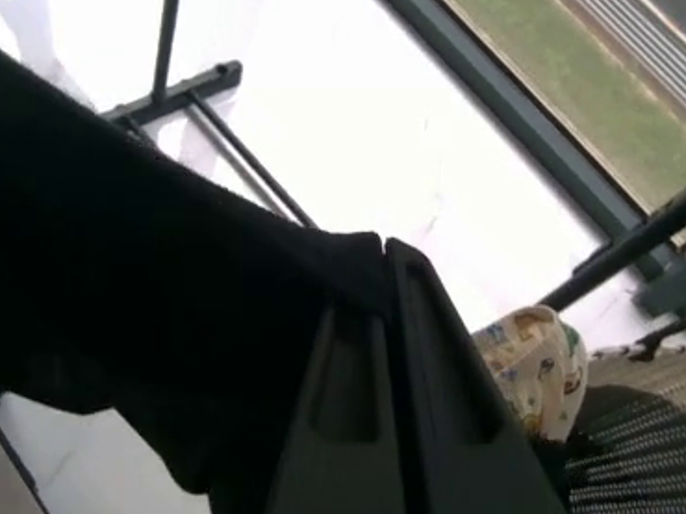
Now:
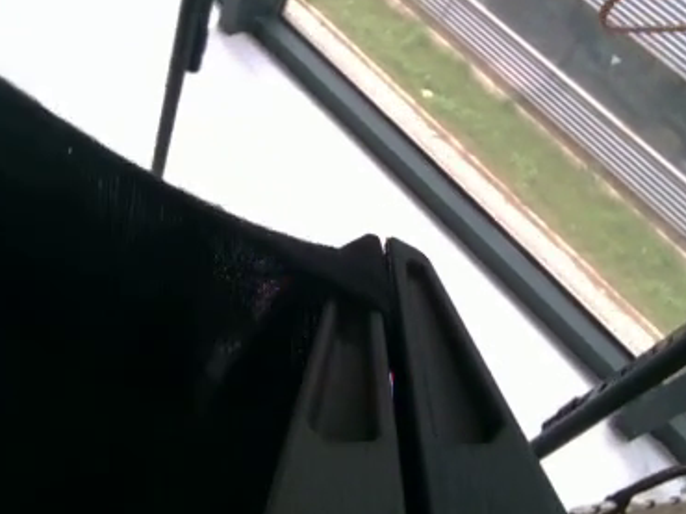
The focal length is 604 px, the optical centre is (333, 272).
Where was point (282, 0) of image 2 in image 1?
out of view
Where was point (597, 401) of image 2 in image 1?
[637, 238]
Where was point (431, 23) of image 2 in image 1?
out of view
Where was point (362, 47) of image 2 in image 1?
out of view
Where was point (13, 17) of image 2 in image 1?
out of view
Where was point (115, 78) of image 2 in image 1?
out of view
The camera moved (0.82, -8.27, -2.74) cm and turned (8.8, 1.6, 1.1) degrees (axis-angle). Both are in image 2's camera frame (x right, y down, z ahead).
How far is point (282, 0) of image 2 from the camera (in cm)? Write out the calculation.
Match in image 1: out of view, so can't triangulate
Depth: about 169.8 cm
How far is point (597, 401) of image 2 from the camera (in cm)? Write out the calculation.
Match in image 1: (637, 238)
Lens distortion: small
With the camera's turn undone = (637, 238) rotated by (-8.8, -1.6, -1.1) degrees = (617, 325)
Parallax in y = 325 - 401 = -76 px
Pixels from centre = 325 - 272 = 53 px
Depth = (focal length * move down - pixels from centre * move ahead) / parallax = (604 * (-8.27) - 53 * (-2.74)) / (-76) = (-4995.08 - (-145.22)) / (-76) = -4849.86 / (-76) = 63.8 cm
